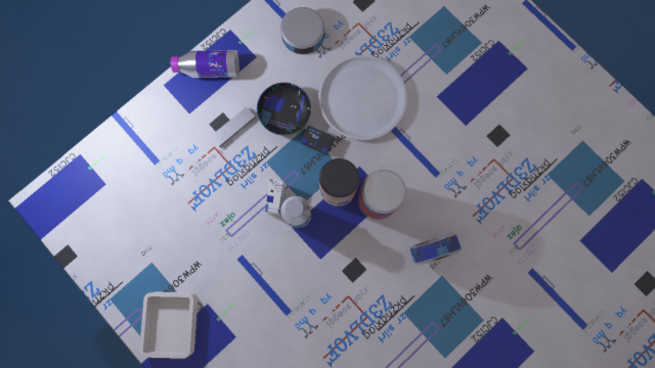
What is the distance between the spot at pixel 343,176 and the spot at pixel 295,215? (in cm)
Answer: 10 cm
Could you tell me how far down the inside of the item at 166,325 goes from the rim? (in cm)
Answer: 2 cm
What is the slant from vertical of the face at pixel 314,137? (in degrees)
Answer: 90°
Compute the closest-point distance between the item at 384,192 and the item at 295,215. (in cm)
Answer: 9 cm
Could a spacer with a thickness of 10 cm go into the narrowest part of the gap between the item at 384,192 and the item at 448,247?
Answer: no
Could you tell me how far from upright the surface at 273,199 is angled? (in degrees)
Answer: 90°
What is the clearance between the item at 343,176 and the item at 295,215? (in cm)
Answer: 3 cm
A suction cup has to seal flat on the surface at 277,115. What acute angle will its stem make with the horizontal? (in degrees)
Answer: 90°
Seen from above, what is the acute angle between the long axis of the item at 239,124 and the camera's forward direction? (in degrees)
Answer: 50°
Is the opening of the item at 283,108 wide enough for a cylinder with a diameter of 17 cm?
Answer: no
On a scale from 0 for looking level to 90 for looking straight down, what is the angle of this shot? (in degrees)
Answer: 81°
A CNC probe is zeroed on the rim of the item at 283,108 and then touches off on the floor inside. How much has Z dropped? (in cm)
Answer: 3 cm
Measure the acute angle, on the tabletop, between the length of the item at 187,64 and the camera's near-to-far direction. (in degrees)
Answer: 90°
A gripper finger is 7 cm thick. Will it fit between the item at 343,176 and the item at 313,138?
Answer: no
